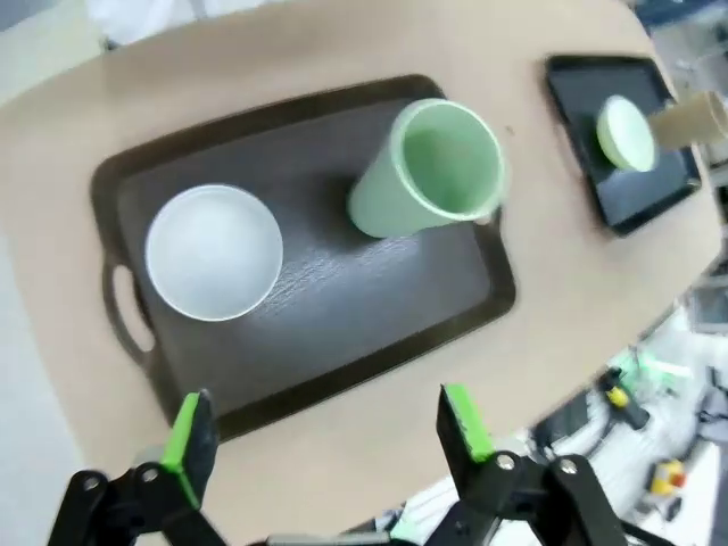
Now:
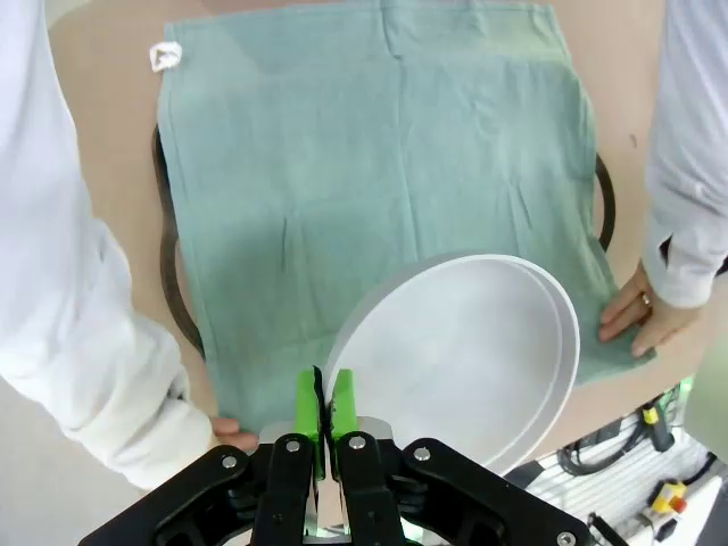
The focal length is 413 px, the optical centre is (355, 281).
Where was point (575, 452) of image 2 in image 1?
[547, 448]
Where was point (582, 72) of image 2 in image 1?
[452, 82]
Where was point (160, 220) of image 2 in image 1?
[102, 257]
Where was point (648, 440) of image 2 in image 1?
[624, 424]
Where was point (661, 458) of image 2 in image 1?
[647, 443]
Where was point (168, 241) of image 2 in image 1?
[108, 269]
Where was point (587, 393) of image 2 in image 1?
[530, 370]
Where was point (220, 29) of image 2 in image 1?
[139, 95]
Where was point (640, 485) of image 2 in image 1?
[632, 472]
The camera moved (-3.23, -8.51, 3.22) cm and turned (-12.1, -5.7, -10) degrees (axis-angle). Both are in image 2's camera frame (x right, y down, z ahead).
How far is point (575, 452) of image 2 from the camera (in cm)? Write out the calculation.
In image 1: (547, 448)
Lens distortion: too large to triangulate
Estimated depth ≈ 63.1 cm
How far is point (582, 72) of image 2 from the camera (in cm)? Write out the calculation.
In image 1: (452, 82)
Lens distortion: too large to triangulate
Estimated depth ≈ 35.9 cm
